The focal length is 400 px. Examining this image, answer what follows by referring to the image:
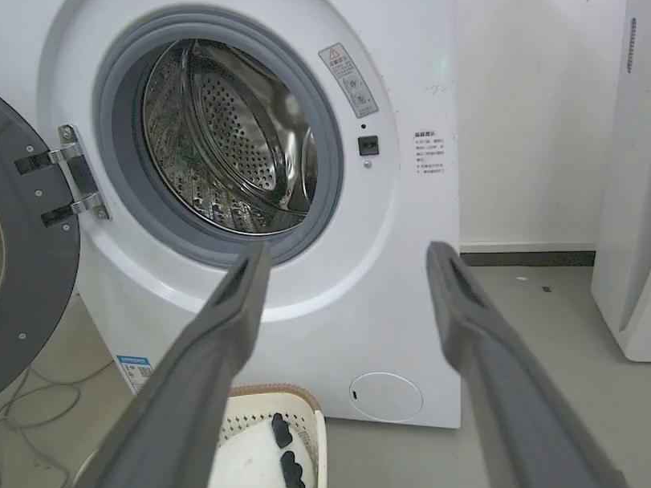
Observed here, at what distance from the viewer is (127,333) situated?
69.3cm

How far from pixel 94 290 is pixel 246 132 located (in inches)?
16.86

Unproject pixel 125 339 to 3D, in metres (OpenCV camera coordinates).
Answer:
(-0.347, 0.164, 0.701)

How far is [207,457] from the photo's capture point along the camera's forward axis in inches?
2.76

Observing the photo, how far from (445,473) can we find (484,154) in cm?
65.1

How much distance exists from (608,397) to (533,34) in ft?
2.265

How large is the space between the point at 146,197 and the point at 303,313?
288 mm

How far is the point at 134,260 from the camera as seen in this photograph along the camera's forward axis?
2.049 feet

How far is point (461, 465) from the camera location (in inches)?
23.43

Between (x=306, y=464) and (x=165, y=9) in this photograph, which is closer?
(x=165, y=9)

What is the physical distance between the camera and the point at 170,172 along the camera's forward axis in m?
0.660

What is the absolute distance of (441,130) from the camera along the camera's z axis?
1.311 ft

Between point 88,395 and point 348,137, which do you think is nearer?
point 348,137

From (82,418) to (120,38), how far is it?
732 mm

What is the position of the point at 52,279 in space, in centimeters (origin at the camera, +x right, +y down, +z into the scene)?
(-37.2, 4.8, 54.8)

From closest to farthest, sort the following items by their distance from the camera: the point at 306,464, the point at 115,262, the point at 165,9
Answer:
the point at 165,9
the point at 306,464
the point at 115,262

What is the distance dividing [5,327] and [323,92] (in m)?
0.500

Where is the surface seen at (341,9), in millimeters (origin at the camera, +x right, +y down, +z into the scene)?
(15, -226, 368)

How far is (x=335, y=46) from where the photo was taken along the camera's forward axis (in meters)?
0.403

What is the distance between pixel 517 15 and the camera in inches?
29.19

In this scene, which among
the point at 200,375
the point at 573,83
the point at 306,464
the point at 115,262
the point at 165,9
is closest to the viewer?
the point at 200,375

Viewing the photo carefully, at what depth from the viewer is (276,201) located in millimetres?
939

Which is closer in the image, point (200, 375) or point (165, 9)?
point (200, 375)
